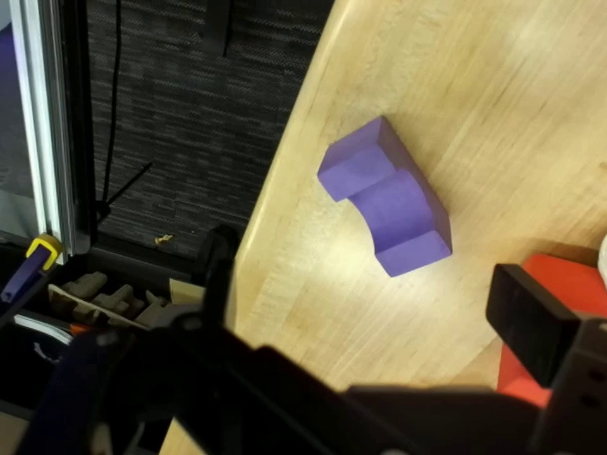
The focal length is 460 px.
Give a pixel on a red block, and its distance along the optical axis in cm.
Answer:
(570, 285), 25.7 cm

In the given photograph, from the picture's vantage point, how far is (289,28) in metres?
1.184

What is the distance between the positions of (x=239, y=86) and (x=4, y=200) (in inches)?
35.13

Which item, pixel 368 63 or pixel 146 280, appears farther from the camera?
pixel 146 280

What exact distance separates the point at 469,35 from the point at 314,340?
0.784 feet

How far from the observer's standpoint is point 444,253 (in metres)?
0.250

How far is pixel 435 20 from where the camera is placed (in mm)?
227

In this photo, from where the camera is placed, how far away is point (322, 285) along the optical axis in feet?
1.091

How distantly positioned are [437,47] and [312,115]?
0.241ft

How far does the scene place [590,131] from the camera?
0.786 feet

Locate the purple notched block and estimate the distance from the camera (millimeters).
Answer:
(392, 196), 259 millimeters

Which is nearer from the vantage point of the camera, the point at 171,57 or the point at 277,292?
the point at 277,292

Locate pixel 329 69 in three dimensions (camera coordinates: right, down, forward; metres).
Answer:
(0.013, -0.085, 0.249)

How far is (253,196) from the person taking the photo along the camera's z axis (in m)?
1.473

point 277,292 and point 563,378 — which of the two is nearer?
point 563,378

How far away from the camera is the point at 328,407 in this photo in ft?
0.267

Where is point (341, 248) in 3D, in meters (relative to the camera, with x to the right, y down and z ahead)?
(0.025, 0.014, 0.311)

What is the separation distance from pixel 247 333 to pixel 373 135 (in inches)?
8.36

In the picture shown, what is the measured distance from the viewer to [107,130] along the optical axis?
145.6 cm
